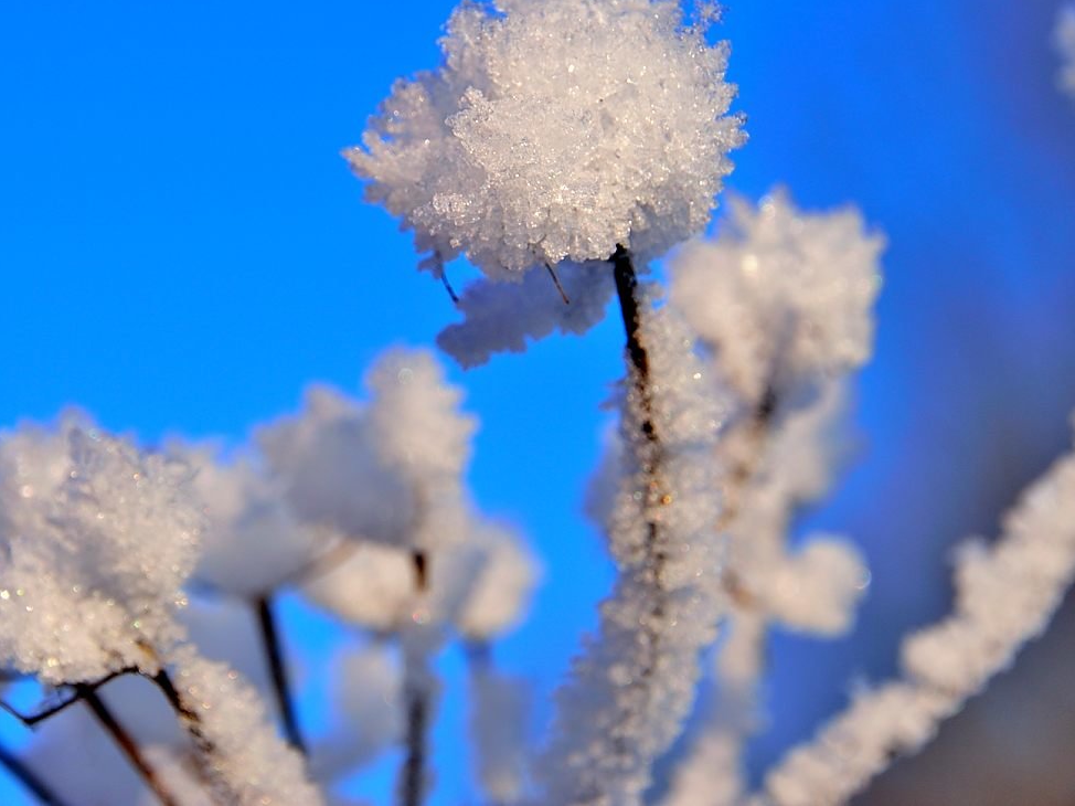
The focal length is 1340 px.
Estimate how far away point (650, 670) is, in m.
0.082
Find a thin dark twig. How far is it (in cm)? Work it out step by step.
Location: (634, 329)
Edge pixels: (620, 244), (651, 443)
Span in pixels = √((651 − 620)² + (443 − 244)²) = 201 px
Real span ≈ 1.1 cm
Depth = focal length × real span / span in pixels = 1340 × 1.1 / 201 = 7.3 cm
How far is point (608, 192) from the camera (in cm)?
6.5
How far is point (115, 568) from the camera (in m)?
0.077
